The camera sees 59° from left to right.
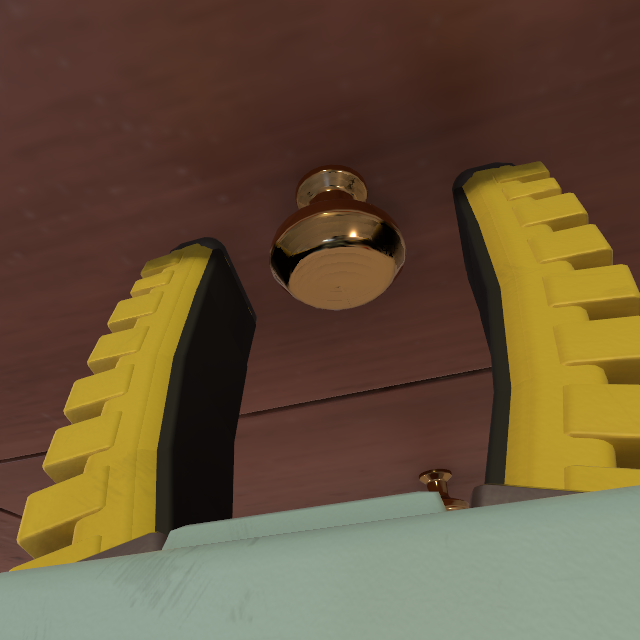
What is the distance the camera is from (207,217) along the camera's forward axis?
0.160 meters

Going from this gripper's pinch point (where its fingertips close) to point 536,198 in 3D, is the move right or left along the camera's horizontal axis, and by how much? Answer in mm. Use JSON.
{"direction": "right", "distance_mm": 36}

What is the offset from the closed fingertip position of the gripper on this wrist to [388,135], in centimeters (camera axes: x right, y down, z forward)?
(1.1, -3.2, 0.1)

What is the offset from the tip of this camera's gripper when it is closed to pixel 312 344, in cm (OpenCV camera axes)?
(-0.9, 2.3, 7.7)

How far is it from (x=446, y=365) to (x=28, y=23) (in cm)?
18.3

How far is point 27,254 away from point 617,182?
173 mm

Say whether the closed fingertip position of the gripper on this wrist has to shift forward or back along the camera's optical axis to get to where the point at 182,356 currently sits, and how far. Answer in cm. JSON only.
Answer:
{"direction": "back", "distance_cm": 3.4}

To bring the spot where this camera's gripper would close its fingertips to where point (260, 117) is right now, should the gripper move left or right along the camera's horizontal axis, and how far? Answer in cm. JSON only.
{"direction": "left", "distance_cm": 2.1}

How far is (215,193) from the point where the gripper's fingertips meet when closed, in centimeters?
4.3

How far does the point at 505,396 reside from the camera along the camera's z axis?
75 millimetres

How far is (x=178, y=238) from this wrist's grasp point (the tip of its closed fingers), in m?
0.056

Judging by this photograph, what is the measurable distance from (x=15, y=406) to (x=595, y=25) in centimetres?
24.8

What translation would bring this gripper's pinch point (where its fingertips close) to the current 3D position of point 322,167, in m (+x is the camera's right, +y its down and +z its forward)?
(-0.006, -0.026, 0.007)

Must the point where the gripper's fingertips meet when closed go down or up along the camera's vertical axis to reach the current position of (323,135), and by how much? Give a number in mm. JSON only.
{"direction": "up", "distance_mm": 32}

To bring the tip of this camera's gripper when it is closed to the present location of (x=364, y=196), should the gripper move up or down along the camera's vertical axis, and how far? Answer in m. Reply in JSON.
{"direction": "up", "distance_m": 0.020}

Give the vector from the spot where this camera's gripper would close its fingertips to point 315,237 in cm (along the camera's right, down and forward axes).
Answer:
(-0.7, -0.5, -1.2)

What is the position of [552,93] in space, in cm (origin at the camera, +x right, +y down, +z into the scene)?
(5.6, -5.4, 13.4)

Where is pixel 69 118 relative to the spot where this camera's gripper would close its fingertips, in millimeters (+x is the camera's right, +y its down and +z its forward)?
(-65, -34, -8)

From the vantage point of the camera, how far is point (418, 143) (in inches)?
5.64

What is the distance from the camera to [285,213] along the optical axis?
160 mm
